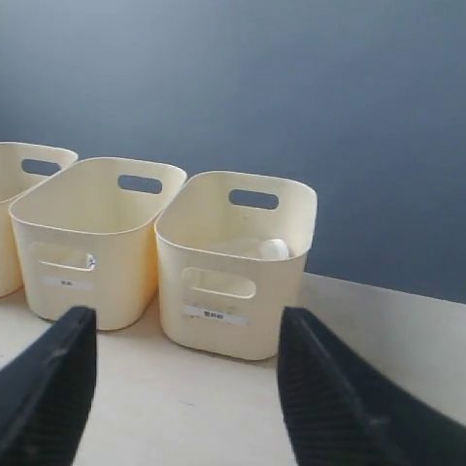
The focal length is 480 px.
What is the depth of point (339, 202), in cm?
97.9
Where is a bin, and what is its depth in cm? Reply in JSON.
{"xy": [220, 208], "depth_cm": 72.7}
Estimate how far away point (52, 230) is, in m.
0.528
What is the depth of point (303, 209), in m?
0.659
